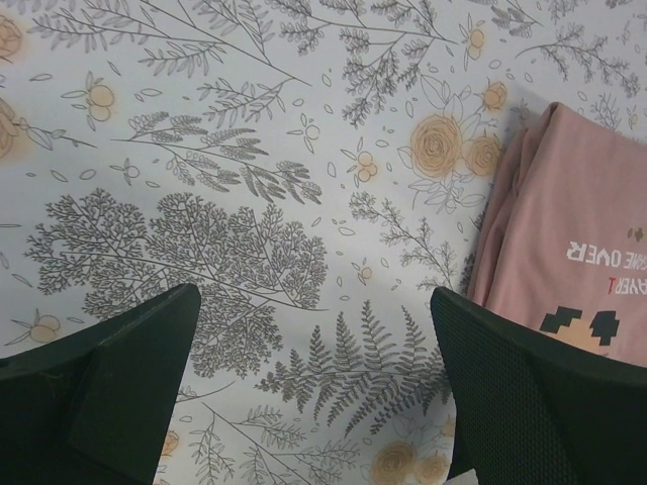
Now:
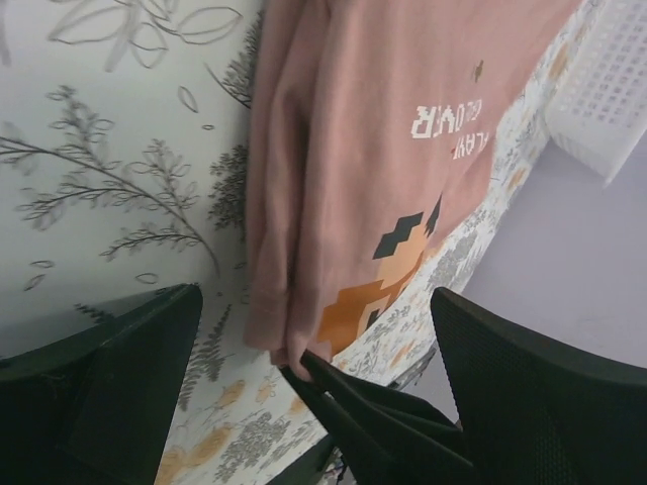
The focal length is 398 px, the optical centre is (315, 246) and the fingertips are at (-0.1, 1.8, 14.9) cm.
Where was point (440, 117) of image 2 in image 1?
[595, 253]
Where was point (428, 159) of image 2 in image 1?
[582, 274]
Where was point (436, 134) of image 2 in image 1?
[589, 261]
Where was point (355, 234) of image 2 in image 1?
[526, 307]
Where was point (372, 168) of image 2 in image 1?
[535, 268]
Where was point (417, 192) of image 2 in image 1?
[573, 294]
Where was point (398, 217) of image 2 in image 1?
[558, 305]
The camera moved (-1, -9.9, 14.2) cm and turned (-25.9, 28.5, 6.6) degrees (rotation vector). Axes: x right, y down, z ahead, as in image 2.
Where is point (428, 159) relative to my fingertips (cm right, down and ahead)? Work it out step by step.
Match in image 1: (582, 274)
Lens distortion: small
Corrected for the turn = (582, 274) rotated by (25.9, -28.5, -6.6) degrees = (352, 76)
Disparity in y = 76 - 159 = -83 px
Pixels from centre = 76 - 246 = -170 px
Depth = (focal length * move down - pixels from centre * move ahead) / disparity = (398 * (-9.9) - (-170) * 14.2) / (-83) = (-3940.2 - (-2414)) / (-83) = -1526.2 / (-83) = 18.4 cm
Right of the camera = (x - centre x) * depth / focal length = (428 - 315) * 18.4 / 398 = 5.2 cm
Down from the camera = (y - centre y) * depth / focal length = (159 - 246) * 18.4 / 398 = -4.0 cm
From the fingertips = (right, down, depth) - fingertips = (5.2, -4.0, 18.4) - (-0.1, 1.8, 14.9) = (5.3, -5.8, 3.5) cm
If I closed now, would that point be between the fingertips? no
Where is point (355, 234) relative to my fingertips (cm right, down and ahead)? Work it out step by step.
Match in image 1: (526, 307)
Lens distortion: small
Corrected for the turn = (526, 307) rotated by (25.9, -28.5, -6.6) degrees = (307, 111)
Disparity in y = 111 - 234 = -123 px
Pixels from centre = 111 - 246 = -135 px
Depth = (focal length * move down - pixels from centre * move ahead) / disparity = (398 * (-9.9) - (-135) * 14.2) / (-123) = (-3940.2 - (-1917)) / (-123) = -2023.2 / (-123) = 16.4 cm
Right of the camera = (x - centre x) * depth / focal length = (355 - 315) * 16.4 / 398 = 1.6 cm
Down from the camera = (y - centre y) * depth / focal length = (234 - 246) * 16.4 / 398 = -0.5 cm
From the fingertips = (right, down, depth) - fingertips = (1.6, -0.5, 16.4) - (-0.1, 1.8, 14.9) = (1.7, -2.3, 1.5) cm
If I closed now, would that point be between the fingertips? no
